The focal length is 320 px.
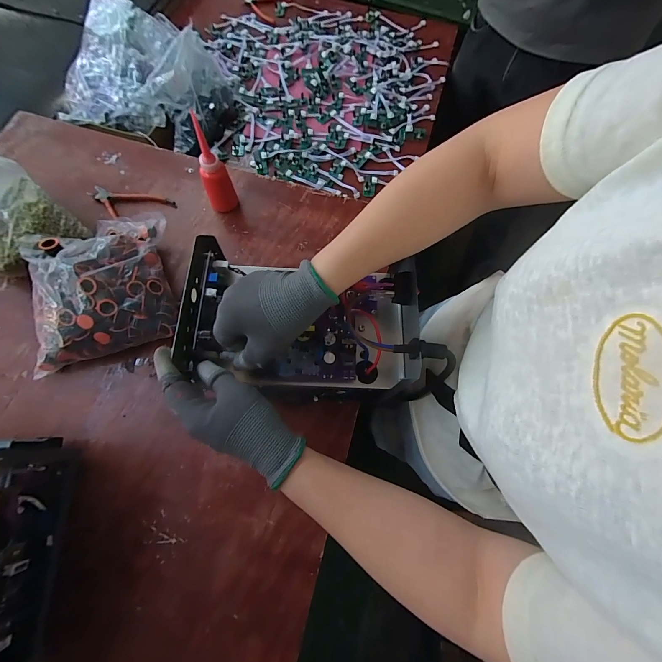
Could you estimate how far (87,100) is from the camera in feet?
2.224

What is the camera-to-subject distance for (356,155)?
742 mm

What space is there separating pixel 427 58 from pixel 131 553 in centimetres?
123.3

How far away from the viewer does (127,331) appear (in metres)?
0.455

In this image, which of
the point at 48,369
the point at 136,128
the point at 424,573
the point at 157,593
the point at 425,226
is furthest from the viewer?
the point at 136,128

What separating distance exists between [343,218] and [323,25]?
28.20 inches

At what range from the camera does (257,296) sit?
11.35 inches

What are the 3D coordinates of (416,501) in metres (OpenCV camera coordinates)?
(0.076, 0.151, 0.283)

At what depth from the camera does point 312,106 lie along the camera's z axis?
2.589 feet

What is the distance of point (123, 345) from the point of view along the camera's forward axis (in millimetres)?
463

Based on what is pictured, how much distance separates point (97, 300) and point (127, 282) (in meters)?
0.044

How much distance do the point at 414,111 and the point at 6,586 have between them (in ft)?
3.555

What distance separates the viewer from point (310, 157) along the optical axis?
2.404 feet

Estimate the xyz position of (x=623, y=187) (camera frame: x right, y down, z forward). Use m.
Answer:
(0.177, -0.087, 0.194)

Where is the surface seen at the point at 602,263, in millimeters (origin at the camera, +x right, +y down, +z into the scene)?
(152, -38, 179)

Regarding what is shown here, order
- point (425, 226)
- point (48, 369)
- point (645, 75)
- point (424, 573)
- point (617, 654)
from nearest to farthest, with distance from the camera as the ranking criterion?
point (617, 654) < point (645, 75) < point (424, 573) < point (425, 226) < point (48, 369)

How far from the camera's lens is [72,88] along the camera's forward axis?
0.687 m

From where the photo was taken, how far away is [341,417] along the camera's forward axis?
0.456 meters

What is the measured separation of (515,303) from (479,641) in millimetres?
236

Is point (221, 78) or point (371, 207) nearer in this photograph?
point (371, 207)

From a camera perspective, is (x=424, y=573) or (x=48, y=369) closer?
(x=424, y=573)

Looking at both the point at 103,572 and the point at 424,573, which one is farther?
the point at 103,572

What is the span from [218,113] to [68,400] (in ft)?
2.194
